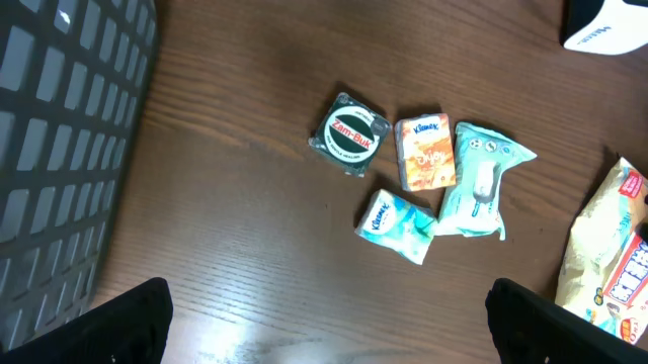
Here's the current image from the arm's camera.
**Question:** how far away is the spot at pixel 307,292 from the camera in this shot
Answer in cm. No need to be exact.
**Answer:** It's roughly 34 cm from the lens.

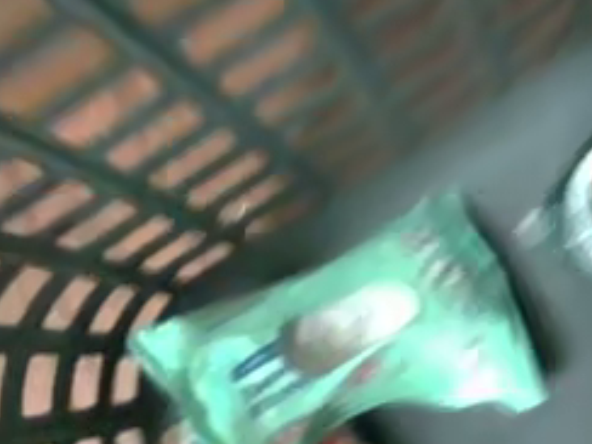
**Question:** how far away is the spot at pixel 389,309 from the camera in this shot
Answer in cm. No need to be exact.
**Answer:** It's roughly 26 cm from the lens.

